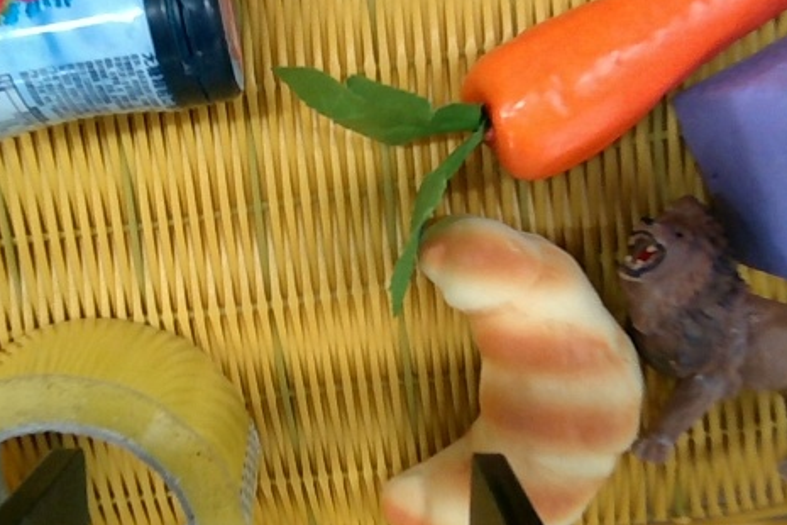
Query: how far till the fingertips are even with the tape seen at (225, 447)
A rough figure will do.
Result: 3 centimetres
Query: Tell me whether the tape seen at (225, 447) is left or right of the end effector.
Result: left
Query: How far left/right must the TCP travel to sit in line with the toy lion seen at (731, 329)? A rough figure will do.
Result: 13 centimetres to the right
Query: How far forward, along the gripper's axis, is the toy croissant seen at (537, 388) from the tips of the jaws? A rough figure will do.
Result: 3 centimetres
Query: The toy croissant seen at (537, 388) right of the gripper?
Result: yes
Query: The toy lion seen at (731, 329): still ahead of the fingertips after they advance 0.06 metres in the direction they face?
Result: no
